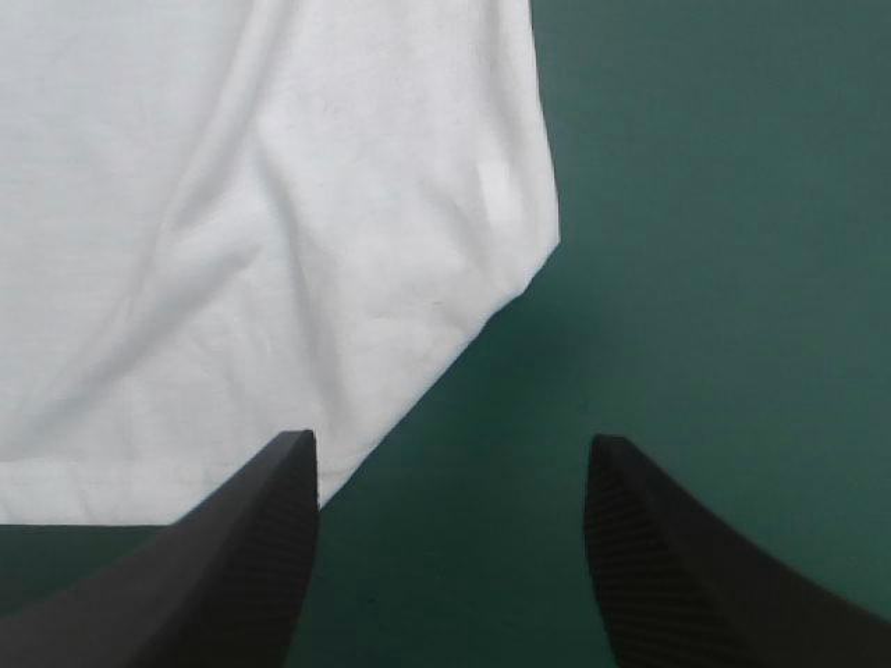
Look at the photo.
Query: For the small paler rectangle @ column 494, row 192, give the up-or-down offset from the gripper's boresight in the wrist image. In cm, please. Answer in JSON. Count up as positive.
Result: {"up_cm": 2.6}
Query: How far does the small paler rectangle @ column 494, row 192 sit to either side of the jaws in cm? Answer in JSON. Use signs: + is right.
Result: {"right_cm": 1.5}
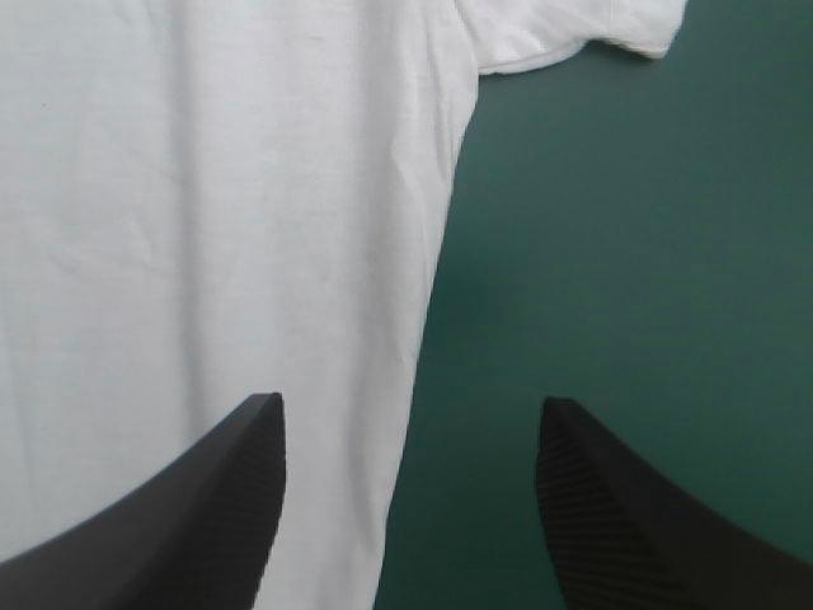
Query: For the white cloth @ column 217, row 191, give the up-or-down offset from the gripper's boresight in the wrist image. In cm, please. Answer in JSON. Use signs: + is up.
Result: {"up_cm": 2.6}
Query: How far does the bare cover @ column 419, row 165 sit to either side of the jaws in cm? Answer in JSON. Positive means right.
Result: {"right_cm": 0.3}
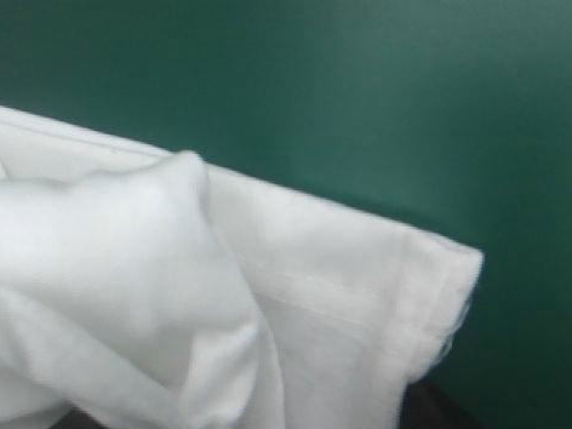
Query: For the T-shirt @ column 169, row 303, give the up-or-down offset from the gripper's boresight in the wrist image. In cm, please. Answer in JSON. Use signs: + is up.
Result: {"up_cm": 2.5}
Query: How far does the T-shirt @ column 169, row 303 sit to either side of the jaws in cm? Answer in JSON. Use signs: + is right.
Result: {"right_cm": -2.0}
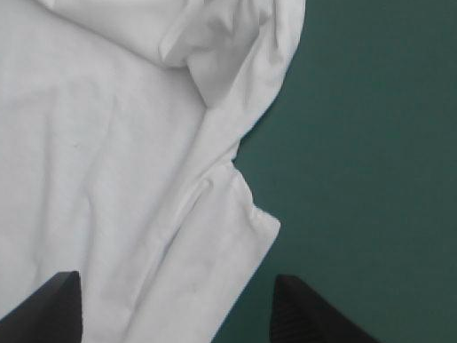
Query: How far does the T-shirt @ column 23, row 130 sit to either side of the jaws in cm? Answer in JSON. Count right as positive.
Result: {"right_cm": -12.6}
